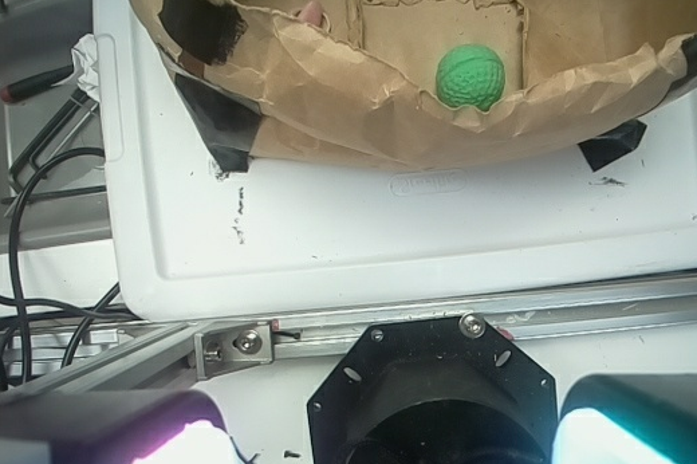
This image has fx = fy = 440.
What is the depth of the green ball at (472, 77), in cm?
24.6
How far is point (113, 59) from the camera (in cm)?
28.1
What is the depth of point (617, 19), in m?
0.258
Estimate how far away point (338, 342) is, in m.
0.281
